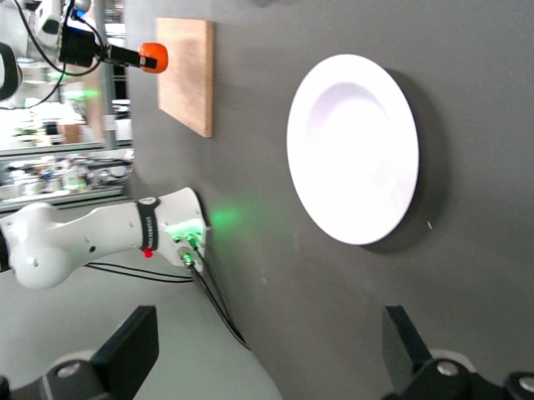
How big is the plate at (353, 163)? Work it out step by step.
Physical size ≈ 21.2 cm
Opposite edges: (352, 55), (352, 244)
Apparent size = 244 − 55 = 189 px
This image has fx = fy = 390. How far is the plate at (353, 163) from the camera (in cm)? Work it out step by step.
Depth = focal length × physical size / apparent size = 390 × 21.2 / 189 = 43.7 cm
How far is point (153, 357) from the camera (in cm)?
14.8
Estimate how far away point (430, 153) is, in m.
0.39
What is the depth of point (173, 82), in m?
0.95
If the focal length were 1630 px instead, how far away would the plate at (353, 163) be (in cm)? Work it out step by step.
Depth = focal length × physical size / apparent size = 1630 × 21.2 / 189 = 182.8 cm
